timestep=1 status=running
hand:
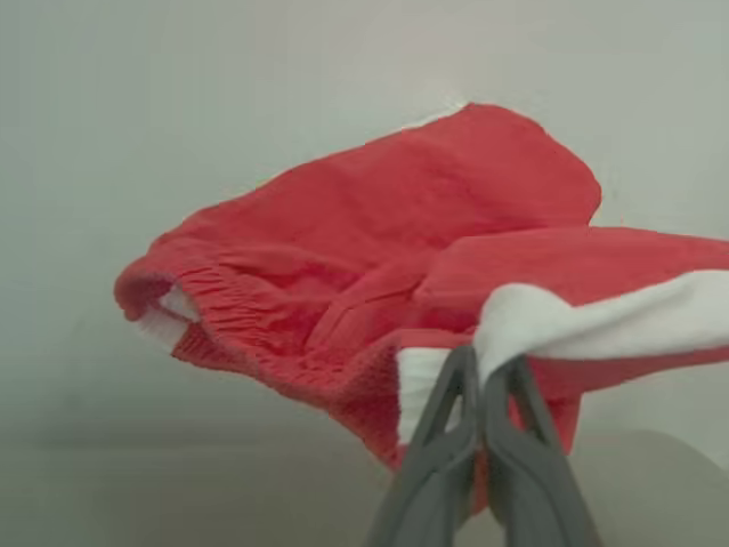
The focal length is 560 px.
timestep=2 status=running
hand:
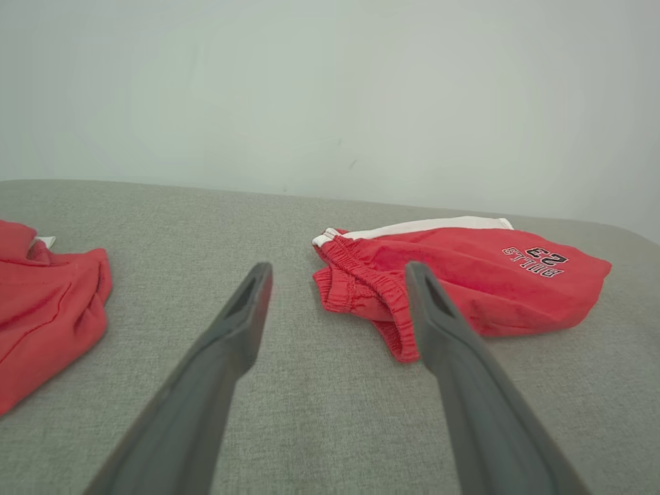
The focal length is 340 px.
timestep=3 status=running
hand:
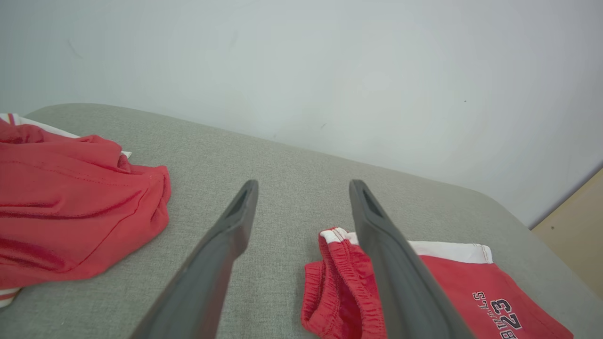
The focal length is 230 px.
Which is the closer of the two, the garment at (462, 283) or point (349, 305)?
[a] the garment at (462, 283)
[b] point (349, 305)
[b]
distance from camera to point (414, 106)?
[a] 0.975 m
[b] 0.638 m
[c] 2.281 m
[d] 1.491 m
[b]
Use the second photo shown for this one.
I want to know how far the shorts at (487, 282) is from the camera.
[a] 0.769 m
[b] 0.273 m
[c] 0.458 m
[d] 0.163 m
[b]
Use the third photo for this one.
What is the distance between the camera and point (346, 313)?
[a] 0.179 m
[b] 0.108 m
[a]
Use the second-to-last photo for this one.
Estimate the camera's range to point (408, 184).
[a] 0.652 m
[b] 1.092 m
[a]
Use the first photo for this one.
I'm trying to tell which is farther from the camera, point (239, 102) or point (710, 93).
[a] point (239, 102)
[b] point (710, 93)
[b]
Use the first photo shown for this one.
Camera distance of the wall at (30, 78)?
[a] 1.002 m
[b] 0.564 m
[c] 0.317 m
[c]
